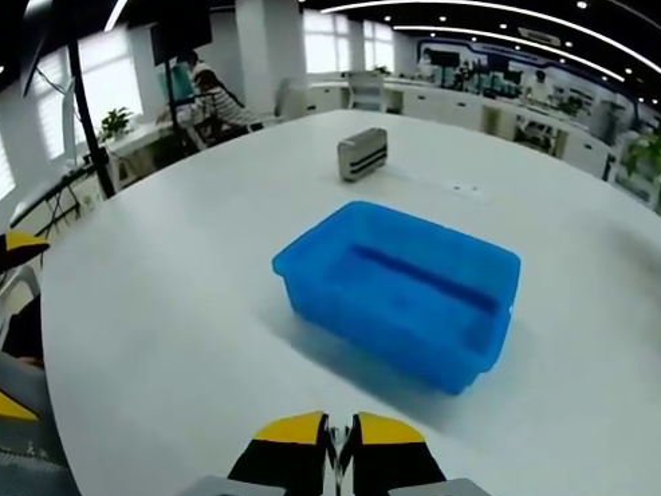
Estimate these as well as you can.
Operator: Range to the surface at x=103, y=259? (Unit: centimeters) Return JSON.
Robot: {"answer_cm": 32.5}
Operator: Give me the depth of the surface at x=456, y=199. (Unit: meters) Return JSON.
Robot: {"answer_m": 0.391}
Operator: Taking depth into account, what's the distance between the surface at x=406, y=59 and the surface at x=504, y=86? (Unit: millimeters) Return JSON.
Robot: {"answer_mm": 2790}
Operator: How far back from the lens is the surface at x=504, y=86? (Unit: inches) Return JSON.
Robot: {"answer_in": 147.4}
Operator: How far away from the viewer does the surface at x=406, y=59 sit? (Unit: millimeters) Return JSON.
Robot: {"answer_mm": 5615}
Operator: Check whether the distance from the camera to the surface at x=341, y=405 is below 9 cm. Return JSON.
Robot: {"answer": false}
